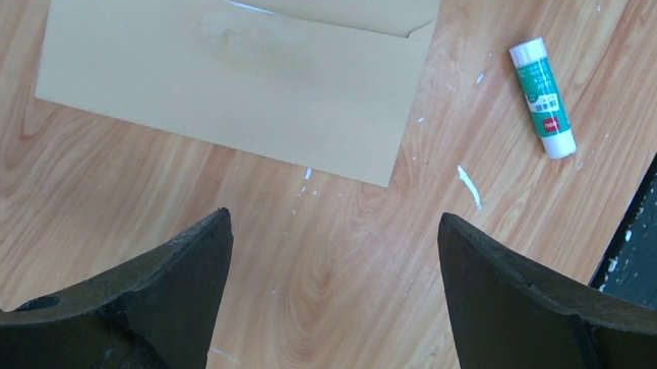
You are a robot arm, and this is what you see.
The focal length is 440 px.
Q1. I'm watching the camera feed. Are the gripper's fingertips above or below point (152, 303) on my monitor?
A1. In the 2D image, the gripper's fingertips are above point (152, 303).

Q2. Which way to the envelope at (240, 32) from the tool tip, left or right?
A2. Left.

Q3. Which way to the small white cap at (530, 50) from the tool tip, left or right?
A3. Right.

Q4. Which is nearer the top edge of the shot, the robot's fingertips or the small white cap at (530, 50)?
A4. The small white cap at (530, 50) is closer to the top edge than the robot's fingertips.

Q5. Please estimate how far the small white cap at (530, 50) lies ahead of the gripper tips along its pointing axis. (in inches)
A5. That'd be 5.7 inches.

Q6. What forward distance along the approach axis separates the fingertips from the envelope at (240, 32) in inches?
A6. Looks like 5.9 inches.

